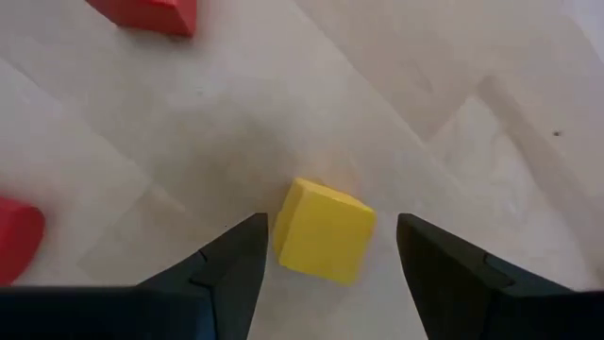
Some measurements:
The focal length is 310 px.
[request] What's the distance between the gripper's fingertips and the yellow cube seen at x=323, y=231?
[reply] 0.004 m
